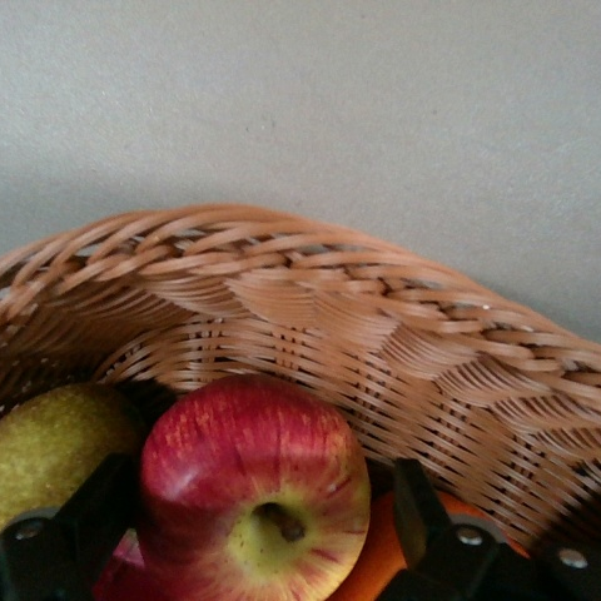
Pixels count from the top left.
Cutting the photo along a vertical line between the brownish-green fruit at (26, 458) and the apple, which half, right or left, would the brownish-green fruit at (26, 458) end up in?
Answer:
left
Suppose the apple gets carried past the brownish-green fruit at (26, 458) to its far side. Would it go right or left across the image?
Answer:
left
